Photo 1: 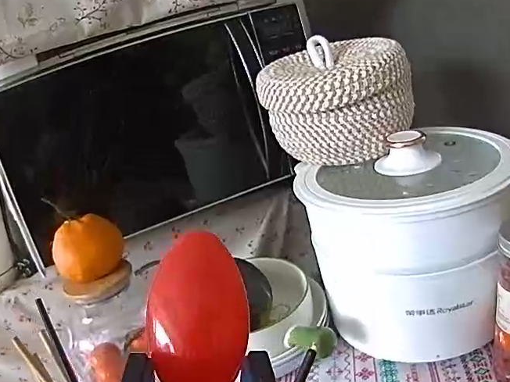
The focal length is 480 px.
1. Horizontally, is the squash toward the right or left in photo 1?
left
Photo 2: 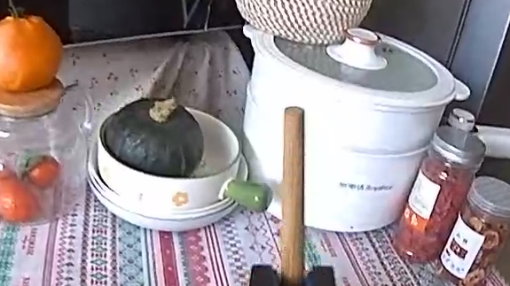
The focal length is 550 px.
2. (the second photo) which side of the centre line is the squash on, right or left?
left
